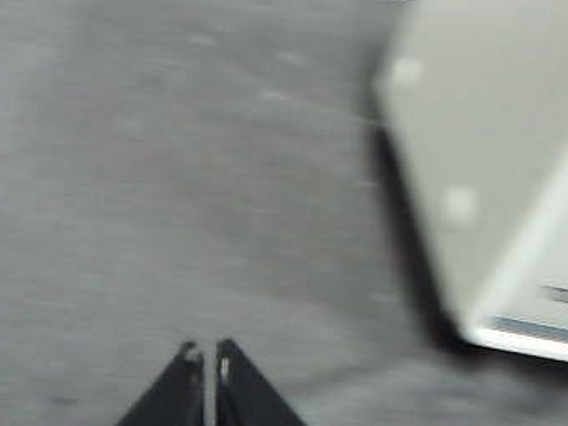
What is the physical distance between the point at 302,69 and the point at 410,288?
0.723ft

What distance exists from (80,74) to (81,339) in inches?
8.35

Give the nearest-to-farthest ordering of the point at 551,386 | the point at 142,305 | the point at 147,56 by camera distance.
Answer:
the point at 142,305 → the point at 551,386 → the point at 147,56

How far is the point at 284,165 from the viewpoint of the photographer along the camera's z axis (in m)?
0.41

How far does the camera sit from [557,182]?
0.26 m

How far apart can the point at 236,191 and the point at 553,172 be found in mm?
168

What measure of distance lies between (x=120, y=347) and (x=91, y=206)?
8.6 centimetres

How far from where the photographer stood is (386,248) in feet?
1.24

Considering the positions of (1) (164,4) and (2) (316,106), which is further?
(1) (164,4)

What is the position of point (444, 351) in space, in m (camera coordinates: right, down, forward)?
(0.066, 0.057, 0.328)

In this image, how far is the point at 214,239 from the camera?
345 millimetres

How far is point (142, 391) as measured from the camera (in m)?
0.27

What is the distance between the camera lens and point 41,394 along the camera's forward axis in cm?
25.2

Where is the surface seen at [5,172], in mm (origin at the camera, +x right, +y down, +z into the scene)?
(-128, -19, 343)

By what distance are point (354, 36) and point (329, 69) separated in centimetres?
8.5

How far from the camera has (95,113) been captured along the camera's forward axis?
0.41 metres

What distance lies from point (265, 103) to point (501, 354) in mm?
211

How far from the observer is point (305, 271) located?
0.34m

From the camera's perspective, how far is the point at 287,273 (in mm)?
340

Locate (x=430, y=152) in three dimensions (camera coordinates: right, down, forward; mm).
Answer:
(65, -27, 350)

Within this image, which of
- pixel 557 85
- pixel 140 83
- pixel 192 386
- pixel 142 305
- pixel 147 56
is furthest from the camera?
pixel 147 56

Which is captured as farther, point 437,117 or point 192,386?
point 437,117

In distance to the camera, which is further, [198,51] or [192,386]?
[198,51]
